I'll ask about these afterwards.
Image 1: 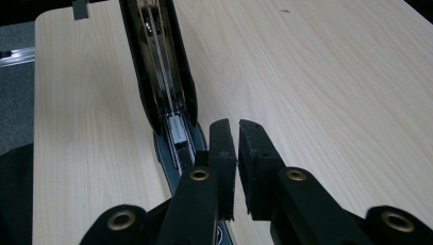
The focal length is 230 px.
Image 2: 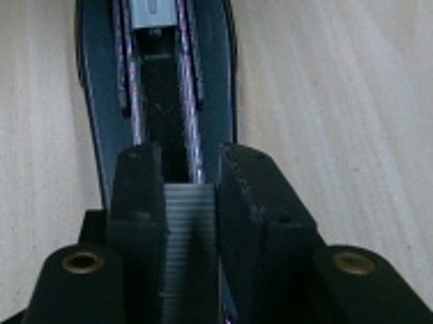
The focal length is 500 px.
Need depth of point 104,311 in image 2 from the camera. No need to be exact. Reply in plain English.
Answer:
It's 6 cm away.
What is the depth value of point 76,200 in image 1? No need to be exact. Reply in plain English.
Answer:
Point 76,200 in image 1 sits about 22 cm away.
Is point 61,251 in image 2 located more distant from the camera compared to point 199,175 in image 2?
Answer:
no
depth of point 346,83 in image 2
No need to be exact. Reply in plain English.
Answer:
18 cm or so.
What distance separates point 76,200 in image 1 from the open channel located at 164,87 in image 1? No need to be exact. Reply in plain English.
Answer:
Looks like 14 cm.
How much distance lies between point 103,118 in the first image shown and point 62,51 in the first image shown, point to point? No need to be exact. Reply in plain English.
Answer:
13 cm or so.
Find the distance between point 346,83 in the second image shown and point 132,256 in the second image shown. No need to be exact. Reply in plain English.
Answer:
They're about 12 cm apart.
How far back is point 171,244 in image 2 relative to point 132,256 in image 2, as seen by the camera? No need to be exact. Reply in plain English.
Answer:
Estimated 3 cm.
